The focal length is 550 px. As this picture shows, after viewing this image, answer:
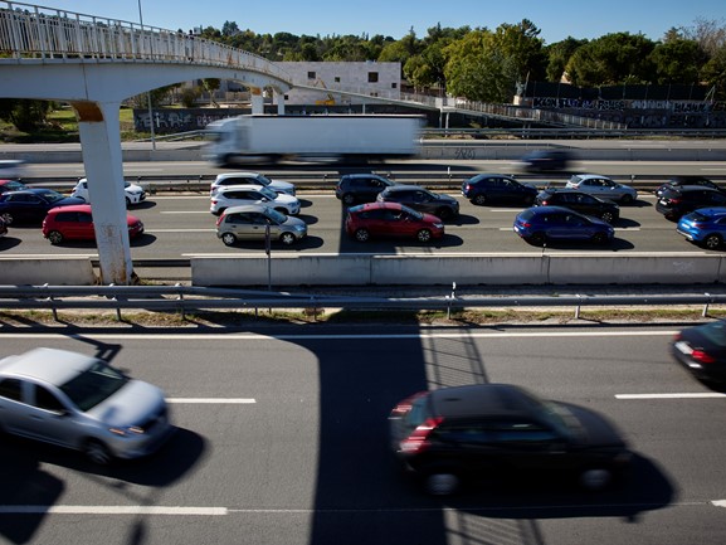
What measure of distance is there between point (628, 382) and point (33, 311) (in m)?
13.0

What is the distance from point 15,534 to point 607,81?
83470mm

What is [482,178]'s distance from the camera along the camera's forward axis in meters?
24.5

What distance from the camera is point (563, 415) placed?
7471 mm

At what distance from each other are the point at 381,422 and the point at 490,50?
65493 mm

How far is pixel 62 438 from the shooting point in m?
7.47

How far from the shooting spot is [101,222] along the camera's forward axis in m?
14.7

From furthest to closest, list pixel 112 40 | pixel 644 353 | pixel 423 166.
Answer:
pixel 423 166 → pixel 112 40 → pixel 644 353

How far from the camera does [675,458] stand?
26.0ft

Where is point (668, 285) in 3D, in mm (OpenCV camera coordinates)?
(8529, 350, 15675)

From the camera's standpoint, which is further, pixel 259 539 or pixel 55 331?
pixel 55 331

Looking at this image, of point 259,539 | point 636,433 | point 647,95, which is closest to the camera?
point 259,539

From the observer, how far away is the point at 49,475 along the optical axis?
24.0ft

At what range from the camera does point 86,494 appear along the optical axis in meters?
7.01

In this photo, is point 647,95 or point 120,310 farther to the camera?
point 647,95

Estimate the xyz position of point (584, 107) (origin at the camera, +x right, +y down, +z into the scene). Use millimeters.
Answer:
(26106, -19463, 65967)

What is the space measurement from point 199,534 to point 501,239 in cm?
1519

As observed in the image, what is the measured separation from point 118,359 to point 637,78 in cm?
7844

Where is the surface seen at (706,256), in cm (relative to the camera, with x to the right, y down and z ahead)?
(951, -45, 1559)

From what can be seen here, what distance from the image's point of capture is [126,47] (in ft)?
50.5

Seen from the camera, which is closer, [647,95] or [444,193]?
[444,193]

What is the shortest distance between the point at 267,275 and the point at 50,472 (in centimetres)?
837

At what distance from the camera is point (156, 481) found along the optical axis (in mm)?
7272
